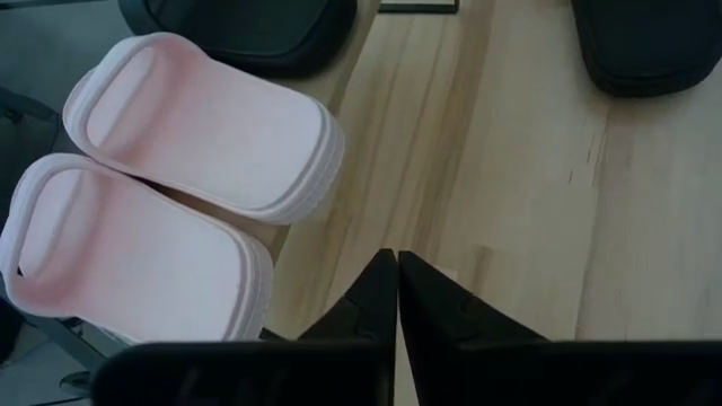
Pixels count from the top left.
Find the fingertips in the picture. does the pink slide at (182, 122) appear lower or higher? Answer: In the picture, the pink slide at (182, 122) appears higher than the fingertips.
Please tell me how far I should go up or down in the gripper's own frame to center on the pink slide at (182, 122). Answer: Shift 2.6cm up.
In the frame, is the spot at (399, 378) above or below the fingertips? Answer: The spot at (399, 378) appears below the fingertips in the frame.
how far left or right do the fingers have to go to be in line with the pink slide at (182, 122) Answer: Close to 13.0cm to the left.
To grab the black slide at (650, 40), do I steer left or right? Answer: It's right for the black slide at (650, 40).
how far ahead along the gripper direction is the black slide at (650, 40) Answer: Approx. 21.5cm.
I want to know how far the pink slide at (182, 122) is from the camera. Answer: Somewhere near 24.0cm.
